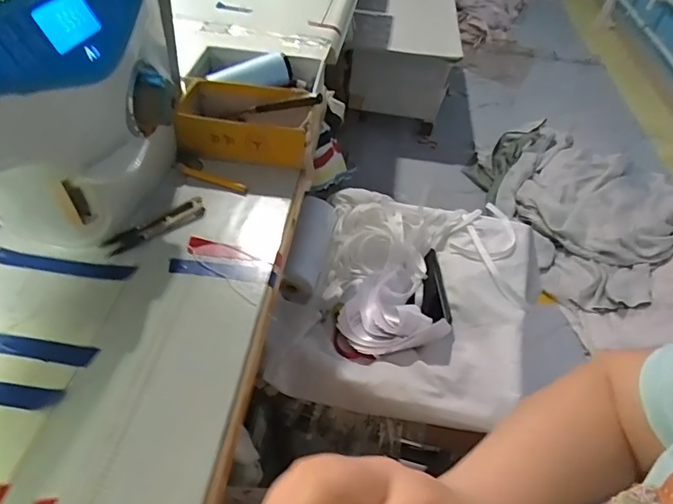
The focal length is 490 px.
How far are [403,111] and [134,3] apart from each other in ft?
5.595

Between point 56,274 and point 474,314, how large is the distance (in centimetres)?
52.2

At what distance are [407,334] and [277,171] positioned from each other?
11.29 inches

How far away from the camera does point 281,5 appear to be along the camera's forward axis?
3.519 feet

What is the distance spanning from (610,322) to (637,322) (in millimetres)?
64

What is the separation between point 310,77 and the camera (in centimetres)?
66.4

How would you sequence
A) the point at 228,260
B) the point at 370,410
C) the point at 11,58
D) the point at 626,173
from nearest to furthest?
the point at 11,58 → the point at 228,260 → the point at 370,410 → the point at 626,173

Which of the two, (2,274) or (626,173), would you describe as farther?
(626,173)

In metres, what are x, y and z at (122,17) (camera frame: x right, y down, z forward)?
(-0.166, -0.182, 0.380)

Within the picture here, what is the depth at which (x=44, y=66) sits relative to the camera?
311 millimetres

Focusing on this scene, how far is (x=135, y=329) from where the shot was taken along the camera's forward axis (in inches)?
15.16

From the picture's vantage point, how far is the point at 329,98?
0.691 metres

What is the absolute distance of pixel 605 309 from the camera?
1408 mm

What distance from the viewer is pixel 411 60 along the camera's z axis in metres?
1.693

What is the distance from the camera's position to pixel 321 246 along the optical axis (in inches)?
31.05

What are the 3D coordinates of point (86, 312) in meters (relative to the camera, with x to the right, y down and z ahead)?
(-0.202, 0.049, 0.397)

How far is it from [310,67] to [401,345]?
0.390 metres

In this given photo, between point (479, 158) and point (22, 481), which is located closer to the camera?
point (22, 481)

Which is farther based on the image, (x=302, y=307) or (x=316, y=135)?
(x=302, y=307)

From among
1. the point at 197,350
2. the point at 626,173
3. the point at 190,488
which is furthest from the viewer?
the point at 626,173

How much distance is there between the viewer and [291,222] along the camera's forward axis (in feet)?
1.677

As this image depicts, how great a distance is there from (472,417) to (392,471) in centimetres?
39.8

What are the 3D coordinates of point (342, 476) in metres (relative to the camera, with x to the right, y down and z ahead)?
(0.003, 0.097, 0.211)
